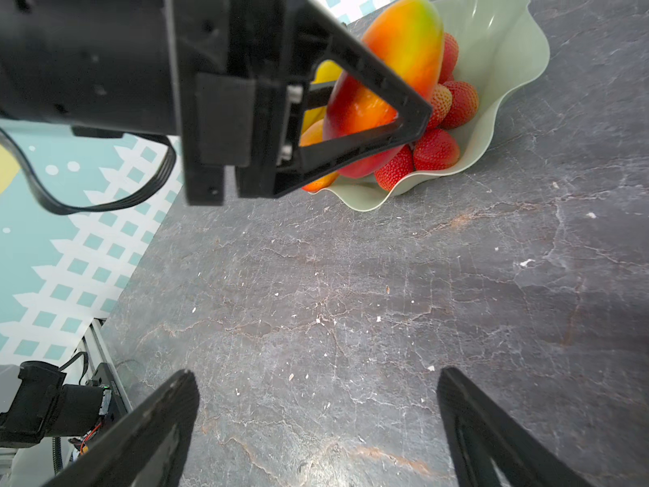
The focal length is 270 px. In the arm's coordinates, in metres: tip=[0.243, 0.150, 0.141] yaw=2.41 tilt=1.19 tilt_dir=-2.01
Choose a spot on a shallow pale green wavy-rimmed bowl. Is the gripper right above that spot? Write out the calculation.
Shallow pale green wavy-rimmed bowl: pixel (503, 43)
Where the gripper would land: (435, 421)
Gap right in the image ≈ 0.130 m
Gap up in the image ≈ 0.235 m
Image right, in the arm's axes = (cos(yaw), sin(yaw)) = (cos(2.41), sin(2.41)) = (-0.744, 0.668)
Image up, in the arm's axes = (-sin(yaw), cos(yaw)) = (-0.668, -0.744)
Move = gap right × image right + gap up × image up = 0.130 × (-0.744, 0.668) + 0.235 × (-0.668, -0.744) = (-0.254, -0.088) m
Goal = tip + move = (0.243, 0.150) + (-0.254, -0.088) = (-0.011, 0.062) m
Distance to move = √((-0.254)² + (-0.088)²) = 0.269 m
Lined up (within 0.02 m)? 0.269 ≥ 0.02, so no
